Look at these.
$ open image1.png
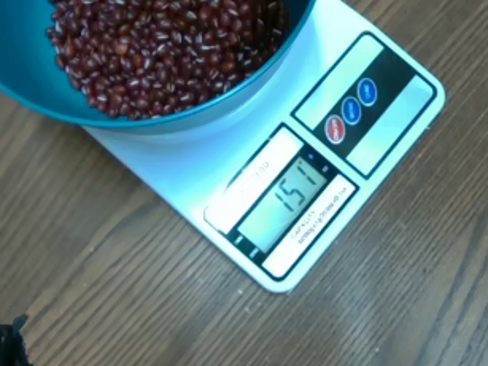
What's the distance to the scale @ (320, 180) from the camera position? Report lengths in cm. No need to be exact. approx. 28cm
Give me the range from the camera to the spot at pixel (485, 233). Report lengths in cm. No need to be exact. approx. 28cm
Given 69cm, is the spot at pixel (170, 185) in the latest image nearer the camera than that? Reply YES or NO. YES
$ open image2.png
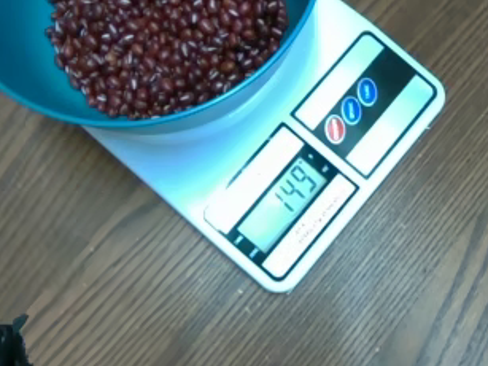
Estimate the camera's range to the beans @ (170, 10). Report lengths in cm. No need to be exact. approx. 26cm
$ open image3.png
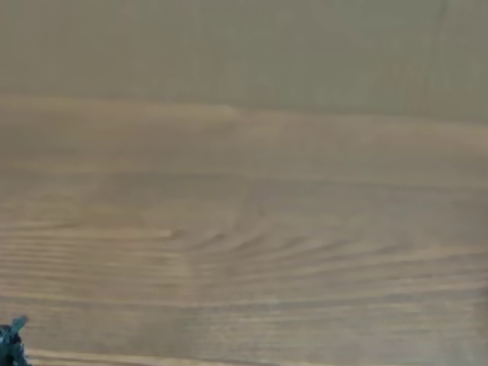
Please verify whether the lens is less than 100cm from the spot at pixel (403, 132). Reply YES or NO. YES
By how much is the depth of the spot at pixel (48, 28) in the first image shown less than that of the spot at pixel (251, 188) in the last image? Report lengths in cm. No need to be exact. 18cm
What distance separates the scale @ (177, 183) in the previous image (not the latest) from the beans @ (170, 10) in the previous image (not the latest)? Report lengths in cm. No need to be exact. approx. 9cm
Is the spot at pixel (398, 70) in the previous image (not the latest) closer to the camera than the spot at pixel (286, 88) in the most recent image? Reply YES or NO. YES
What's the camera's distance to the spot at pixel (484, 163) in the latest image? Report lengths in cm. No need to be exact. approx. 51cm
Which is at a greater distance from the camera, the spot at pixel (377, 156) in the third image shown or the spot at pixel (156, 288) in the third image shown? the spot at pixel (377, 156) in the third image shown
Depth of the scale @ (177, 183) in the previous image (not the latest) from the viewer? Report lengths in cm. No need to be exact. approx. 28cm
